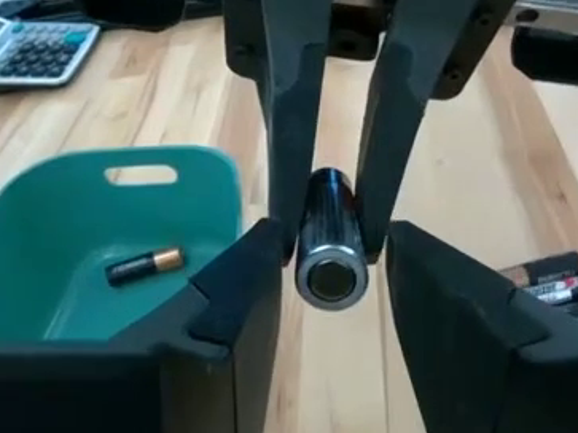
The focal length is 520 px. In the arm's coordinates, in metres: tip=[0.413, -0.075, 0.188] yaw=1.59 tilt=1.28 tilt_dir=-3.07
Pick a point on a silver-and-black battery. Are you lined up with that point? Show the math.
Silver-and-black battery: at (330, 274)
Spot straight below the gripper: (339, 247)
Error right in the image ≈ -0.001 m
Error up in the image ≈ -0.013 m
Image right, in the arm's axes = (cos(yaw), sin(yaw)) = (cos(1.59), sin(1.59)) = (-0.019, 1.000)
Image up, in the arm's axes = (-sin(yaw), cos(yaw)) = (-1.000, -0.019)
Move = error right × image right + error up × image up = -0.001 × (-0.019, 1.000) + (-0.013) × (-1.000, -0.019) = (0.013, -0.001) m
New position = tip + move = (0.413, -0.075) + (0.013, -0.001) = (0.426, -0.076) m
Distance to move = √(0.013² + (-0.001)²) = 0.013 m
Lined up (within 0.02 m)? 0.013 < 0.02, so yes
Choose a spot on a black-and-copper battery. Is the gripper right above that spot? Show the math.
Black-and-copper battery: at (161, 261)
Spot straight below the gripper: (339, 247)
Error right in the image ≈ -0.119 m
Error up in the image ≈ 0.144 m, ignoring height (the point only appears below the landing spot because of the viewpoint)
Image right, in the arm's axes = (cos(yaw), sin(yaw)) = (cos(1.59), sin(1.59)) = (-0.019, 1.000)
Image up, in the arm's axes = (-sin(yaw), cos(yaw)) = (-1.000, -0.019)
Move = error right × image right + error up × image up = -0.119 × (-0.019, 1.000) + 0.144 × (-1.000, -0.019) = (-0.142, -0.122) m
New position = tip + move = (0.413, -0.075) + (-0.142, -0.122) = (0.271, -0.197) m
Distance to move = √((-0.142)² + (-0.122)²) = 0.187 m
Lined up (within 0.02 m)? 0.187 ≥ 0.02, so no
